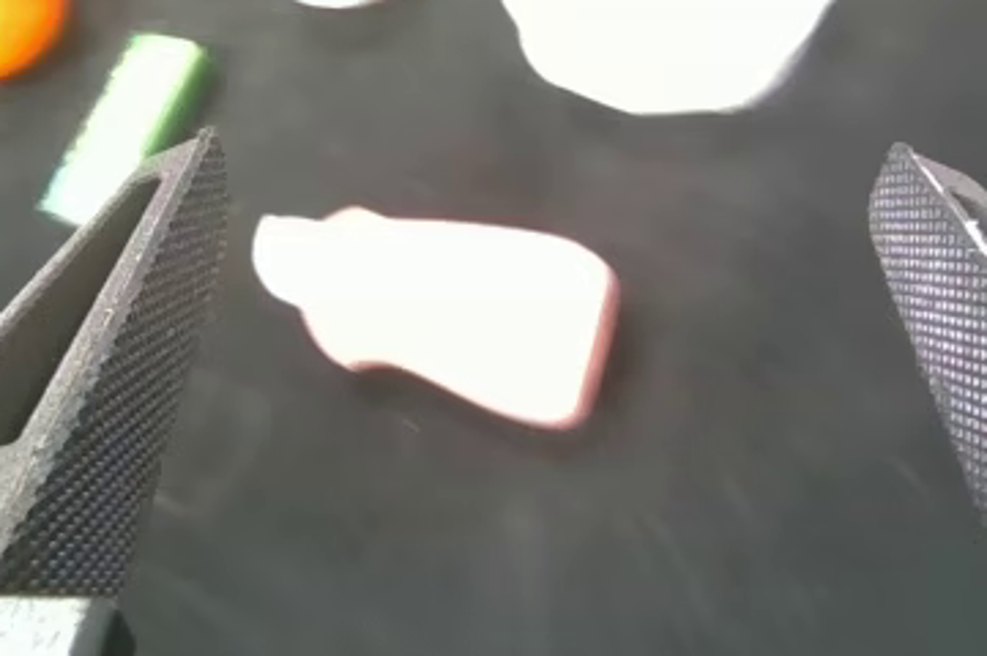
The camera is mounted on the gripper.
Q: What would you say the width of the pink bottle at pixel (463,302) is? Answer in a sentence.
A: I'd estimate 4.9 cm.
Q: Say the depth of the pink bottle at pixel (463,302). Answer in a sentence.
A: I'd say 27.0 cm.
